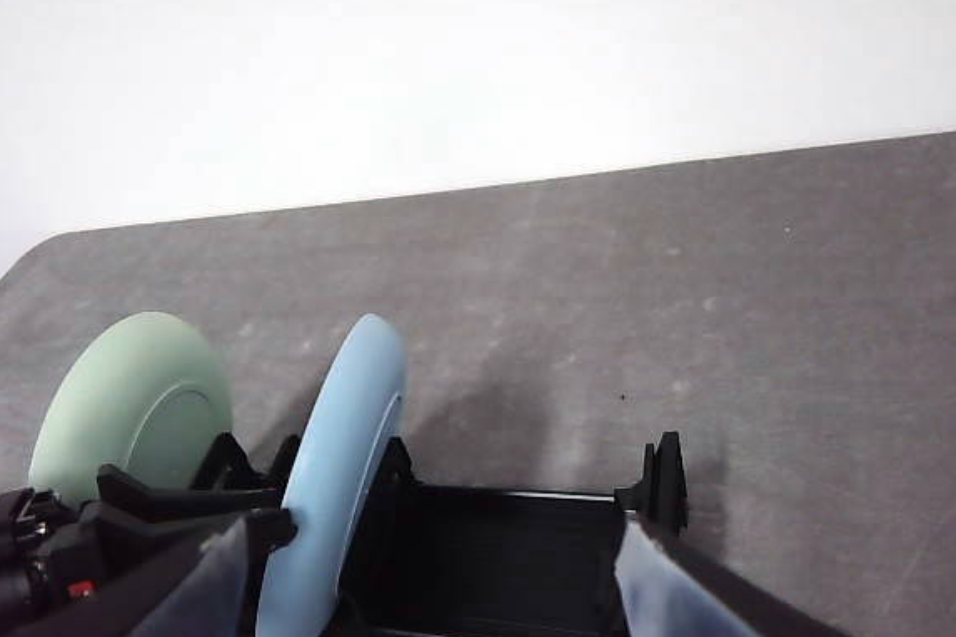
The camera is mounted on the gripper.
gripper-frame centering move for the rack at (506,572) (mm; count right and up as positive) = [45, -207]
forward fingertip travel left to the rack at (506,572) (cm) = 28
